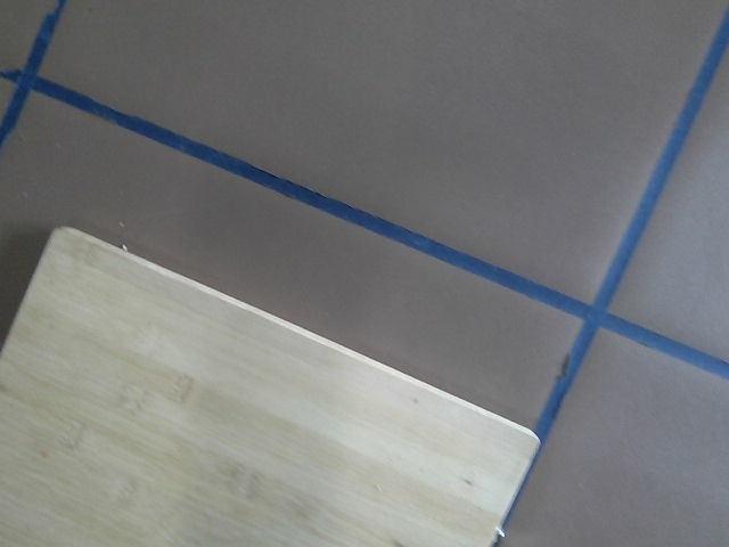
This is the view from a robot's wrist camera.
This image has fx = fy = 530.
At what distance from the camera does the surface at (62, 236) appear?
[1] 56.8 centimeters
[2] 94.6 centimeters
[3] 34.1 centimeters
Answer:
[3] 34.1 centimeters
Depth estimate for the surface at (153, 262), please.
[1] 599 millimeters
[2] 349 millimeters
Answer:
[2] 349 millimeters
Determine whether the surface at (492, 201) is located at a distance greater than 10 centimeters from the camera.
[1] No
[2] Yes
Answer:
[2] Yes
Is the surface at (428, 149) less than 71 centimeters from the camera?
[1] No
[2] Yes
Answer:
[2] Yes
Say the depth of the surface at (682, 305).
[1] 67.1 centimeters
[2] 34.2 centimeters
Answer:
[2] 34.2 centimeters
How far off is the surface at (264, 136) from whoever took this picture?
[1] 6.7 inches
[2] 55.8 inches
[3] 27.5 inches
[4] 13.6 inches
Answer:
[4] 13.6 inches
